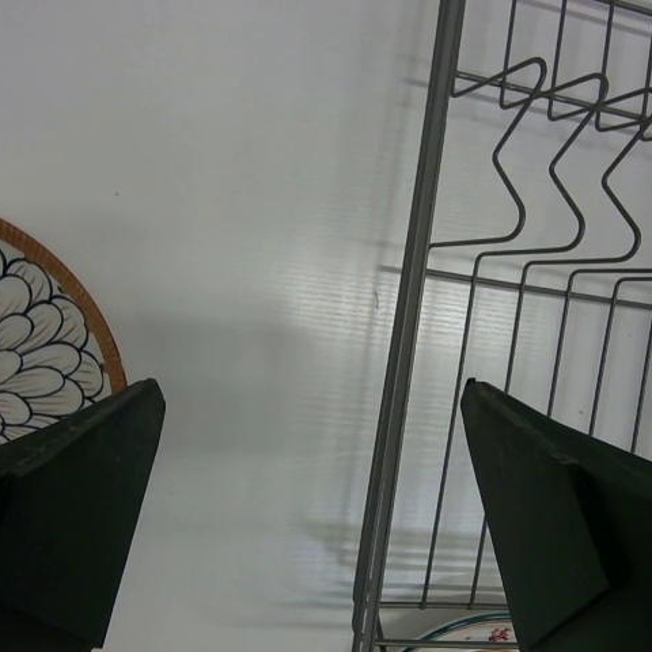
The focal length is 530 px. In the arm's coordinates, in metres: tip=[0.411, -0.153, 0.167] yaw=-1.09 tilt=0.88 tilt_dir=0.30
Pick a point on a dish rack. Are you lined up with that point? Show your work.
Dish rack: pixel (583, 272)
Where the gripper would land if lowered straight down: (264, 357)
Error right in the picture: about 0.200 m
Error up in the picture: about 0.049 m
Picture right, in the arm's axes = (cos(yaw), sin(yaw)) = (cos(-1.09), sin(-1.09)) = (0.462, -0.887)
Picture up, in the arm's axes = (-sin(yaw), cos(yaw)) = (0.887, 0.462)
Move = error right * picture right + error up * picture up = 0.200 * (0.462, -0.887) + 0.049 * (0.887, 0.462) = (0.136, -0.155) m
Goal = tip + move = (0.411, -0.153) + (0.136, -0.155) = (0.547, -0.308) m
Length of the move = sqrt(0.136^2 + (-0.155)^2) = 0.206 m
Lined up (within 0.02 m)? 0.206 >= 0.02, so no
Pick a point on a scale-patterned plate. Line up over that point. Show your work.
Scale-patterned plate: pixel (4, 345)
Where the gripper would land if lowered straight down: (264, 357)
Error right in the picture: about -0.132 m
Error up in the picture: about 0.010 m
Picture right, in the arm's axes = (cos(yaw), sin(yaw)) = (cos(-1.09), sin(-1.09)) = (0.462, -0.887)
Picture up, in the arm's axes = (-sin(yaw), cos(yaw)) = (0.887, 0.462)
Move = error right * picture right + error up * picture up = -0.132 * (0.462, -0.887) + 0.010 * (0.887, 0.462) = (-0.052, 0.122) m
Goal = tip + move = (0.411, -0.153) + (-0.052, 0.122) = (0.359, -0.031) m
Length of the move = sqrt((-0.052)^2 + 0.122^2) = 0.133 m
Lined up already (within 0.02 m)? 0.133 >= 0.02, so no
